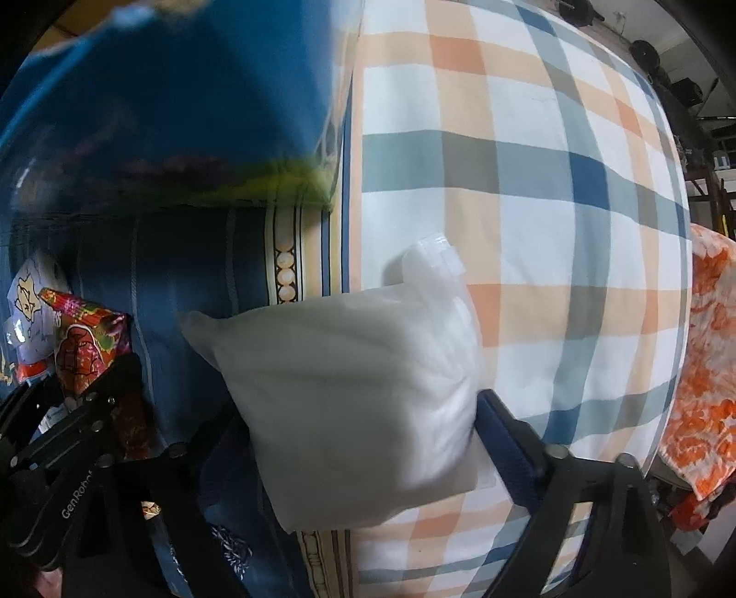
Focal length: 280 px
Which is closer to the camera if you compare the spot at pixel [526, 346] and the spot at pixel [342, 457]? the spot at pixel [342, 457]
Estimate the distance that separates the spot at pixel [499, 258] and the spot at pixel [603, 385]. around 4.5 inches
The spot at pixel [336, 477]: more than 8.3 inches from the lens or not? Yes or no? no
